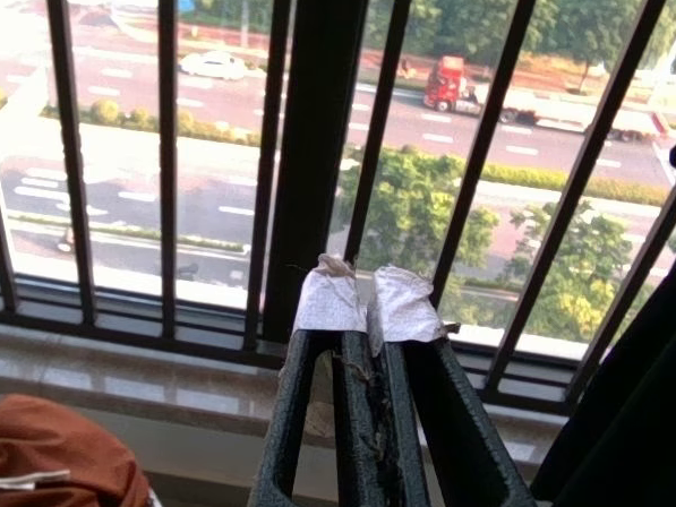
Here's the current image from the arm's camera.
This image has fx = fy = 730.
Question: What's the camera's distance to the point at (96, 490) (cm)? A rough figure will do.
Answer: Looks like 82 centimetres.

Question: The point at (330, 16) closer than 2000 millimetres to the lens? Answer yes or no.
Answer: yes

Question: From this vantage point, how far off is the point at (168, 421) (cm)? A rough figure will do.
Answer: About 116 centimetres.

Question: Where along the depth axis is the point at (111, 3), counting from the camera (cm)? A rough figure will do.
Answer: It's 85 centimetres away.

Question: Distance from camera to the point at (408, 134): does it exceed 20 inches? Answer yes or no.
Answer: yes

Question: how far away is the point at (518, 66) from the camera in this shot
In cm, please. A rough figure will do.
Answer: I'd estimate 86 centimetres.

